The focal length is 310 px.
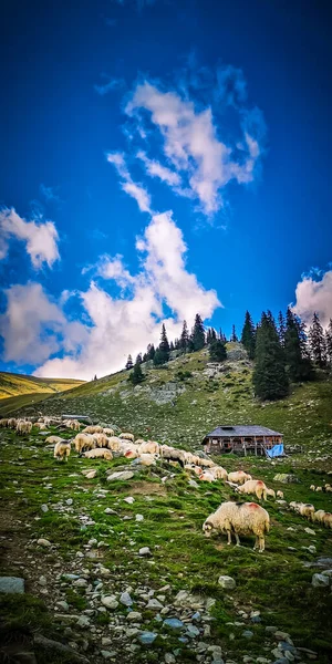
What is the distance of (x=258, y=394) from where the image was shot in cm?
7362

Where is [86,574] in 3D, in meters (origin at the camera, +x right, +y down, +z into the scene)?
(-1.83, 5.61, 7.27)

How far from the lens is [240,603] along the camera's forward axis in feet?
22.3

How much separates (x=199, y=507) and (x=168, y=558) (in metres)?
5.56

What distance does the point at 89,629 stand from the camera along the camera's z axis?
212 inches

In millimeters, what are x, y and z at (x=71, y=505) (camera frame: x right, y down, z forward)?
(-3595, 6581, 11961)

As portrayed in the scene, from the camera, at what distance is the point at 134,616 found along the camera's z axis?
5867 millimetres

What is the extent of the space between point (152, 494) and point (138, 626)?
30.6 ft

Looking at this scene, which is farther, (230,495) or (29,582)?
(230,495)

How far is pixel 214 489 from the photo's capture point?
1816 cm

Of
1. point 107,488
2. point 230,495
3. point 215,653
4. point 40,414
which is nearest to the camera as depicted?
point 215,653

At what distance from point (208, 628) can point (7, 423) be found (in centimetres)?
3286

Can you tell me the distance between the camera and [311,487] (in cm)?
2544

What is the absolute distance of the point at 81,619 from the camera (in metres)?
5.53

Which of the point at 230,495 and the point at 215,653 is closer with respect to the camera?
the point at 215,653

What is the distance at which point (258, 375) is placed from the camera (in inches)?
2906

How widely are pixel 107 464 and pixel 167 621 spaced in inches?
567

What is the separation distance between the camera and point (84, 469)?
711 inches

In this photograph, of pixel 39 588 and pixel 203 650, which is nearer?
pixel 203 650

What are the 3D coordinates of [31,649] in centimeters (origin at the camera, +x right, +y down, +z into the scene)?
(-168, 397, 394)

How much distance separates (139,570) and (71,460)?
44.7 feet

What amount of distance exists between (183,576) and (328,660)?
11.9ft

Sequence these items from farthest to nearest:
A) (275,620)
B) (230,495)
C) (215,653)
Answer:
(230,495), (275,620), (215,653)
